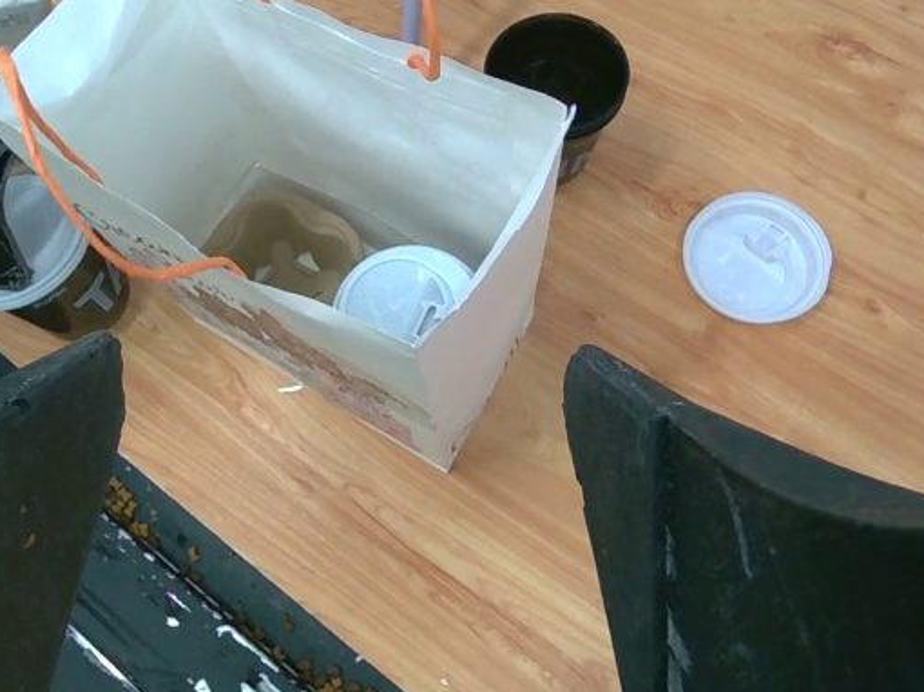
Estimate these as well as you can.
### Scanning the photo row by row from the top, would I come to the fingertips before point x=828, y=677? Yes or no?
Yes.

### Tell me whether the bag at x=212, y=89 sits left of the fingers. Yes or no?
Yes.

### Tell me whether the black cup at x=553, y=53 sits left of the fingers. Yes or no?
No.

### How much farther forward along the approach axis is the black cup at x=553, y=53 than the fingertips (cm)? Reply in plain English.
Along where the gripper points, the separation between its tips and the black cup at x=553, y=53 is 35.2 cm.

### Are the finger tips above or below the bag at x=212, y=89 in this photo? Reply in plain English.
In the photo, the finger tips are below the bag at x=212, y=89.

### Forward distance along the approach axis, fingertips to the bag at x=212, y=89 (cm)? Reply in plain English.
Along where the gripper points, the separation between its tips and the bag at x=212, y=89 is 26.4 cm.

